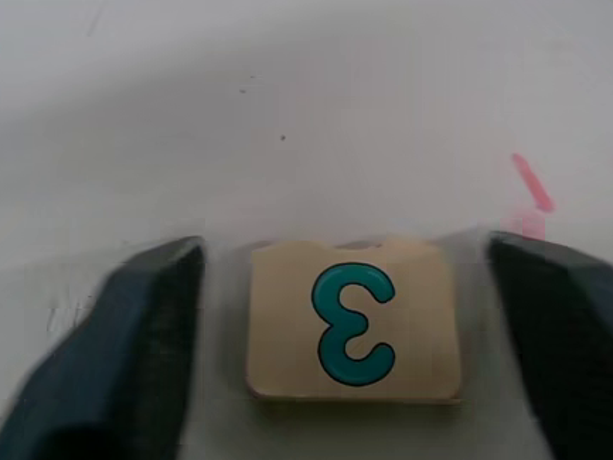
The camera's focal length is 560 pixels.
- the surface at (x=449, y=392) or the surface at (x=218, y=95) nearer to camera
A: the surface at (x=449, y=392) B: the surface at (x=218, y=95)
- A: the surface at (x=449, y=392)
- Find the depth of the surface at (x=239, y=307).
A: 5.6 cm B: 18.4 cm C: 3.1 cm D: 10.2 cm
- D: 10.2 cm
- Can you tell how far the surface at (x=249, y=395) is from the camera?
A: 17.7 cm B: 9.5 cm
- B: 9.5 cm
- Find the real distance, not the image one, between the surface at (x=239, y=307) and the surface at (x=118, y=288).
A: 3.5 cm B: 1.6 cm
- A: 3.5 cm
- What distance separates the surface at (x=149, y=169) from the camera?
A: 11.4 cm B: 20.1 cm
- A: 11.4 cm
